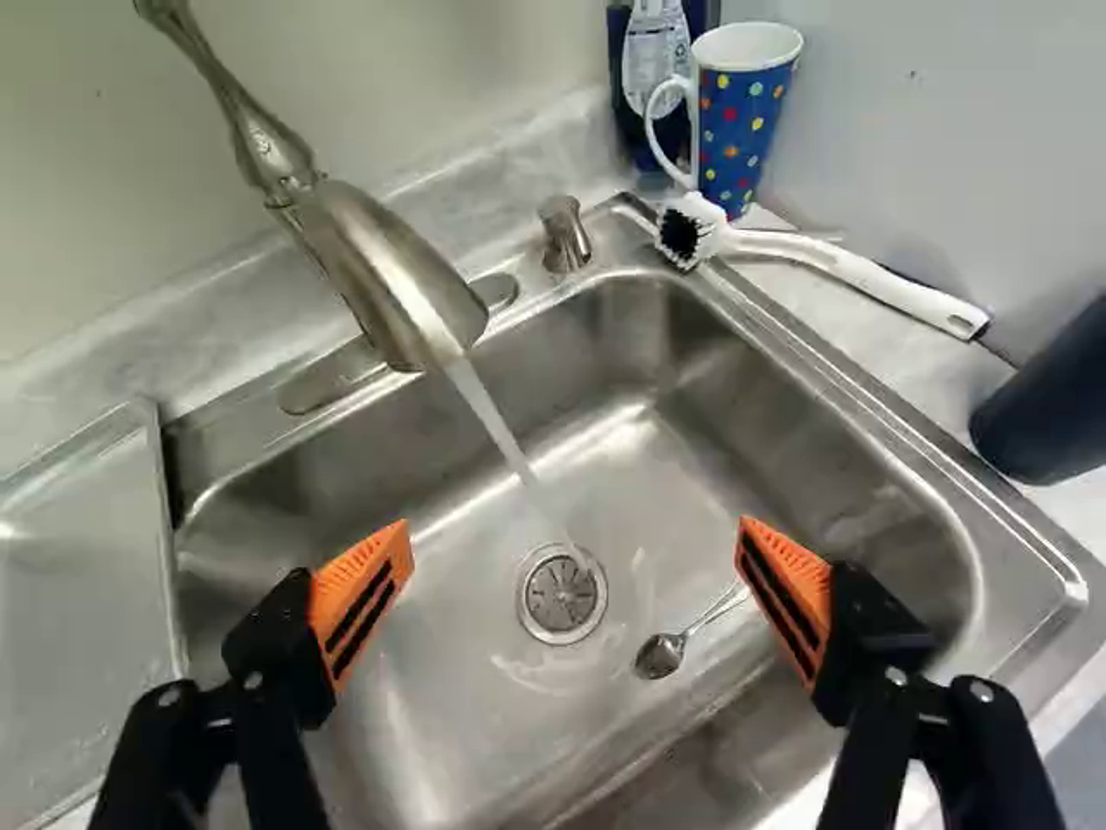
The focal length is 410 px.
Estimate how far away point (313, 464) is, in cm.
41.0
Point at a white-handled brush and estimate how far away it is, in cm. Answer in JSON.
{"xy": [693, 232], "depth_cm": 38.0}
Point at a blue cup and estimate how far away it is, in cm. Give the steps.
Location: (747, 61)
Opposite edges: (655, 89), (775, 127)
Size in the image = √((775 - 655)² + (127 - 89)²) = 126 px
Real size ≈ 11.1 cm
Distance = focal length × real size / size in the image = 410 × 11.1 / 126 = 36.1 cm
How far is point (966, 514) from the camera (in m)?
0.277
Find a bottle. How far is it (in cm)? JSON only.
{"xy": [1039, 427], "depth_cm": 24.8}
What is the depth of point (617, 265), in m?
0.439
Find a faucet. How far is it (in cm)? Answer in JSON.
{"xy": [412, 303], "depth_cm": 17.4}
